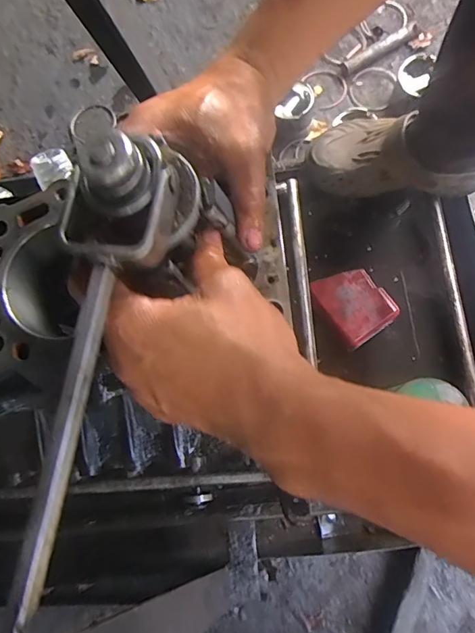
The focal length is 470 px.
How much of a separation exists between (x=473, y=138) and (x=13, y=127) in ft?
3.020

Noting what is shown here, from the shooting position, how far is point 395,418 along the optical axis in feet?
0.617

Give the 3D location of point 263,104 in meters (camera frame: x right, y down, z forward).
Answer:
(0.016, -0.130, 0.289)

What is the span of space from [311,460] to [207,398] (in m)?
0.051

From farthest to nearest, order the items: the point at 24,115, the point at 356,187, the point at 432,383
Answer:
the point at 24,115 → the point at 356,187 → the point at 432,383

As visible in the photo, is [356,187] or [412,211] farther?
[412,211]

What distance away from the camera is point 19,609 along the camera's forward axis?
0.642 feet

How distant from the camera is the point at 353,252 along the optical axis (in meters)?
0.878

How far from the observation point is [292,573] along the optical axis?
2.560 feet

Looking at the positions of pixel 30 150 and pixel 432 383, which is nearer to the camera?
pixel 432 383

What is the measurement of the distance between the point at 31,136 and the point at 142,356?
986 mm

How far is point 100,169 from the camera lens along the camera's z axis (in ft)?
0.693

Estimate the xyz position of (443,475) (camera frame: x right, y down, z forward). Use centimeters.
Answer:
(7.3, 5.7, 16.9)

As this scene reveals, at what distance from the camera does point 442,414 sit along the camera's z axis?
19.0 centimetres

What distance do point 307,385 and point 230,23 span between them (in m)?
1.103

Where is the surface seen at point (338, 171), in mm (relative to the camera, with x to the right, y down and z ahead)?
(149, -215, 697)

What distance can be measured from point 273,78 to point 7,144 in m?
0.919

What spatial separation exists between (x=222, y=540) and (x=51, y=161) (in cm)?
69.6

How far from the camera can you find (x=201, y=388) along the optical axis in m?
0.210

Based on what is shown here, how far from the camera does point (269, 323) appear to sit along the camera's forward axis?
0.736 feet

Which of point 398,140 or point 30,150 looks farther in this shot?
point 30,150

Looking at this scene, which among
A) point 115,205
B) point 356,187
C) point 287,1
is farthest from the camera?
point 356,187

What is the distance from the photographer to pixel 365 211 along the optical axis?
891 millimetres
